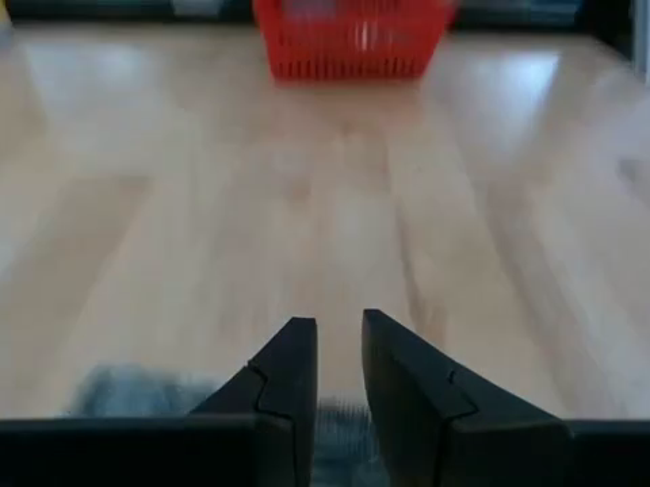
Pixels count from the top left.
pixel (48, 196) depth value: 9.4 in.
pixel (576, 102) depth from viewpoint: 14.3 in.
viewer distance to pixel (115, 145): 11.2 in.
sensor-to-pixel (363, 133) distance: 12.2 in.
camera-nearest of pixel (39, 263) and pixel (298, 158): Pixel (39, 263).
d(pixel (519, 359), pixel (115, 145)): 10.5 in.
camera depth of pixel (519, 359): 6.9 in.
pixel (39, 263)–pixel (298, 158) distance: 6.2 in.
